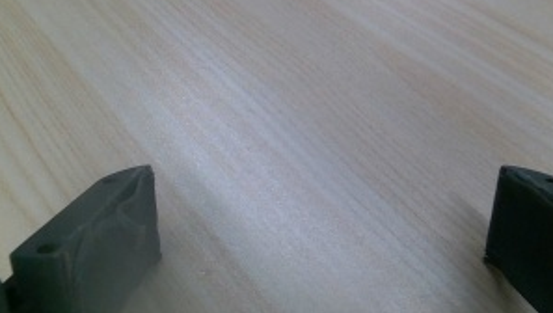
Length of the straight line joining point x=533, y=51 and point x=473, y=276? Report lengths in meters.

0.082 m

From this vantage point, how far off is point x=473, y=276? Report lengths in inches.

3.8 in

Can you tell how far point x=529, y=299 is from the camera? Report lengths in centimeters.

7.5 cm

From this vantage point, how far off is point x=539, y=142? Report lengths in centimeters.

11.6 cm

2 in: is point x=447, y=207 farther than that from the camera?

yes

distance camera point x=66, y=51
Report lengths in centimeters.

13.8 cm

